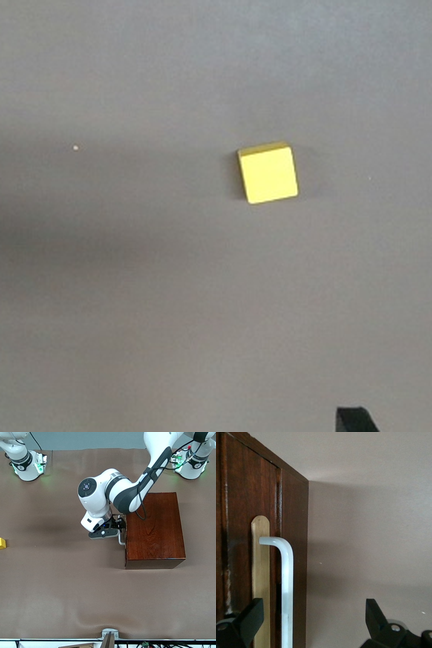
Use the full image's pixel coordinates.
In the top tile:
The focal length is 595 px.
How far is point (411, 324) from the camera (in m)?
0.666
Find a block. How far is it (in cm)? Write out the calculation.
Location: (268, 173)
Opposite edges: (263, 146), (273, 201)
Apparent size = √((273 − 263)² + (201 − 146)²) = 56 px
Real size ≈ 5.5 cm
Distance = focal length × real size / apparent size = 595 × 5.5 / 56 = 58.4 cm
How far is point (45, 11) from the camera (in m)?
0.591
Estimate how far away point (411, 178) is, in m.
0.627
